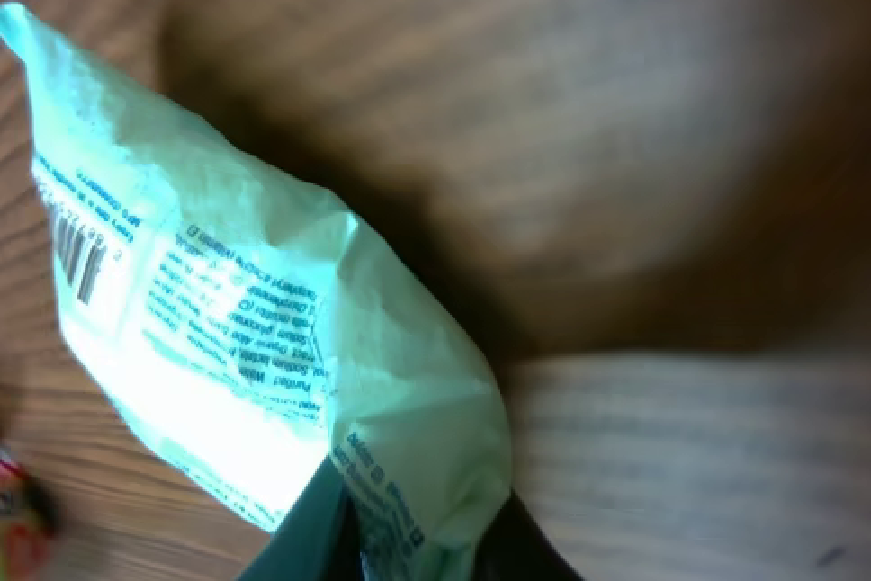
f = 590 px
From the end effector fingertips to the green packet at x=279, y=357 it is 2.8 cm.
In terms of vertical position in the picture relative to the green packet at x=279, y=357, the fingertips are further down.
